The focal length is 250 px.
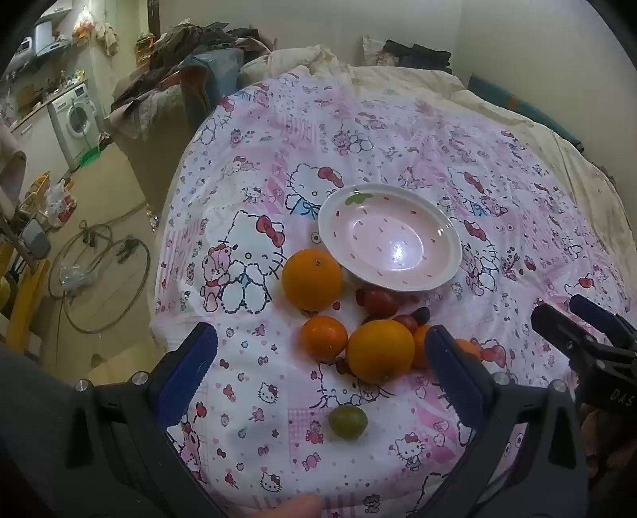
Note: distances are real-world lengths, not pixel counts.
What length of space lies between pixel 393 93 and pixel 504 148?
1.549ft

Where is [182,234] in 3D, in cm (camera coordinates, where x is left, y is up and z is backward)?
(20.7, 3.2, -32.7)

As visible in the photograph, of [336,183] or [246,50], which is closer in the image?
[336,183]

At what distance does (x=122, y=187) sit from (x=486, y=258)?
5.602ft

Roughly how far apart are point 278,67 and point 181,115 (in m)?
0.417

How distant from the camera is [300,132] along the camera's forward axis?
1.541 ft

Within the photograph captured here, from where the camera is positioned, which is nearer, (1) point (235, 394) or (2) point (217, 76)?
(1) point (235, 394)

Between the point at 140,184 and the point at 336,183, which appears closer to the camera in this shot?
the point at 336,183

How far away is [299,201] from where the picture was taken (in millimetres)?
345

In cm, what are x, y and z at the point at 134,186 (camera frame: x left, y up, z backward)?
(108.8, 40.6, -109.7)

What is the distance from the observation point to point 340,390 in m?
0.197

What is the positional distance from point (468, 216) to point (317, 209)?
26.3cm

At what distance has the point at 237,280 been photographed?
24.7 centimetres

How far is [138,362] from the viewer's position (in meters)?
0.459

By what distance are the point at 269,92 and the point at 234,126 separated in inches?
6.53

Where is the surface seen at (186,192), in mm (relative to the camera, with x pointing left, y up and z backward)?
(227, 108, -363)

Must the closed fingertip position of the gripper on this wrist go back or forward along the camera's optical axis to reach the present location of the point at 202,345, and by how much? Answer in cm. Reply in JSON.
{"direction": "back", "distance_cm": 4.1}

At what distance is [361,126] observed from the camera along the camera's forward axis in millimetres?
477

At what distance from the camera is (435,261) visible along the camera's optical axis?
0.997 feet

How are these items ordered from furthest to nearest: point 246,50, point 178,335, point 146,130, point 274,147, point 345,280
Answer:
point 246,50, point 146,130, point 274,147, point 345,280, point 178,335

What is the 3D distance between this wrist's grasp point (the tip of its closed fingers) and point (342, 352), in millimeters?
111

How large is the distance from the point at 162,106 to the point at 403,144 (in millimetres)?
682

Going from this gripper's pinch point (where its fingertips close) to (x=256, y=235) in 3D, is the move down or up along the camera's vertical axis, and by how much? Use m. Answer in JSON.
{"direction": "up", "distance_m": 0.059}

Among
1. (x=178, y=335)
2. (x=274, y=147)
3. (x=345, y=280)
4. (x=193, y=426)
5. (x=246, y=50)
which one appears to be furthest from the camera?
(x=246, y=50)

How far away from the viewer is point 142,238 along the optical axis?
35.26 inches

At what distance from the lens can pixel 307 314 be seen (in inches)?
9.71

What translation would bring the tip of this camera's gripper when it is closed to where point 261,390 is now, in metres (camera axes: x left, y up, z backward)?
(0.050, -0.080, -0.053)
